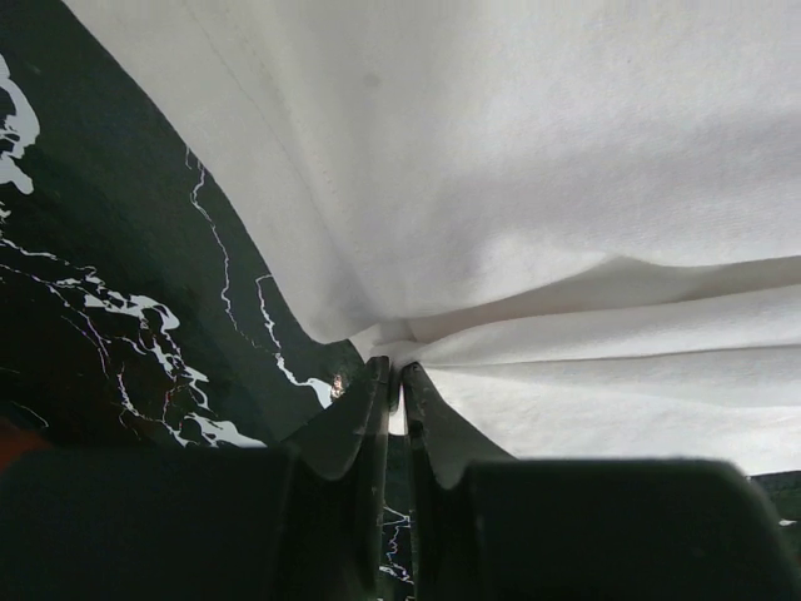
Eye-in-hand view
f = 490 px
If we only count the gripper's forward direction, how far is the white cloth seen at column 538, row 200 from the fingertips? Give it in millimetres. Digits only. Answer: 17
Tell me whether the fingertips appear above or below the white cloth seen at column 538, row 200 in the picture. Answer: below
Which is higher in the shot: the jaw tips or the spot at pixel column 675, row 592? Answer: the jaw tips
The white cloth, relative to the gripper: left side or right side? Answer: right
